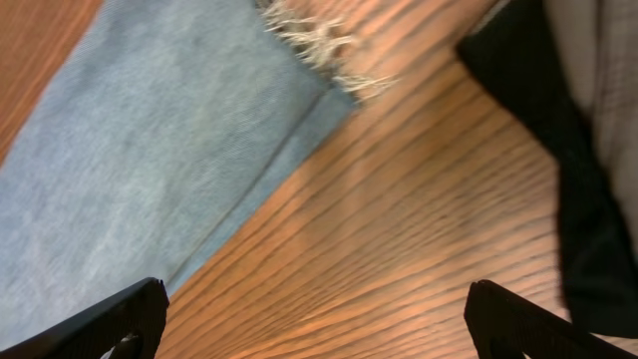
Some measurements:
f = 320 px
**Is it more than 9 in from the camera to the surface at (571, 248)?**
nope

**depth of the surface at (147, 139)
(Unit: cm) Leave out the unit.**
20.5

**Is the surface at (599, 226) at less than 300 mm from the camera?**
yep

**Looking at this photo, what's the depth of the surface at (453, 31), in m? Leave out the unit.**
0.144

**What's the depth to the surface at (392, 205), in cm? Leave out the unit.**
17.7

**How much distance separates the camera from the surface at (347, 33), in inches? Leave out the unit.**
6.1

